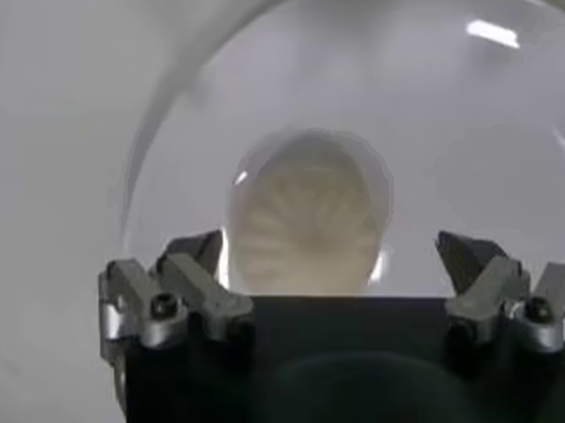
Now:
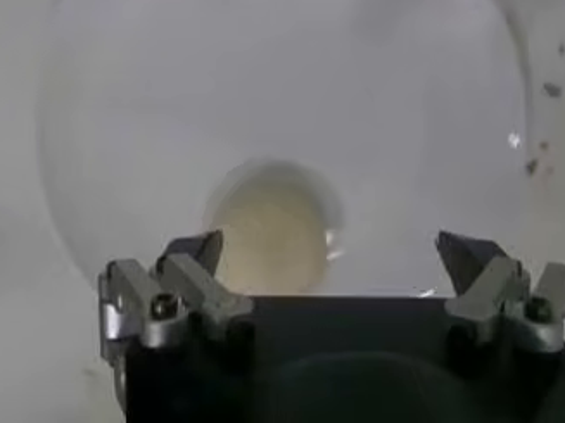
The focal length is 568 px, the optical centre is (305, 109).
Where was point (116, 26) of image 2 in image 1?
[201, 184]
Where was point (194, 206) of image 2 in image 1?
hidden
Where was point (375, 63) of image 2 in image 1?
[500, 159]
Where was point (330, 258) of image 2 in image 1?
hidden
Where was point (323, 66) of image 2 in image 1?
[442, 176]
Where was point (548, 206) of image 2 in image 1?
out of view
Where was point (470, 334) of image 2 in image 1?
on the gripper
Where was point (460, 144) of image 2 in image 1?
out of view
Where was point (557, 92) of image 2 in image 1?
out of view
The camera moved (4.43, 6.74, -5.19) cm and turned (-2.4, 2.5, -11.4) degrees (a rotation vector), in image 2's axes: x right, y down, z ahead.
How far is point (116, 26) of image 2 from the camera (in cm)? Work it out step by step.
In image 1: (201, 184)
Lens distortion: small
With the camera's turn undone = (201, 184) rotated by (2.4, -2.5, 11.4) degrees = (165, 136)
Disparity in y = 136 - 26 = 110 px
Pixels from centre = 136 - 109 = 27 px
Depth = (focal length * move down - pixels from centre * move ahead) / disparity = (568 * 6.74 - 27 * (-5.19)) / 110 = (3828.32 - (-140.13)) / 110 = 3968.45 / 110 = 36.1 cm
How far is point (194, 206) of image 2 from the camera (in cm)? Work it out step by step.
In image 1: hidden, so can't triangulate
Estimated depth: about 37.5 cm
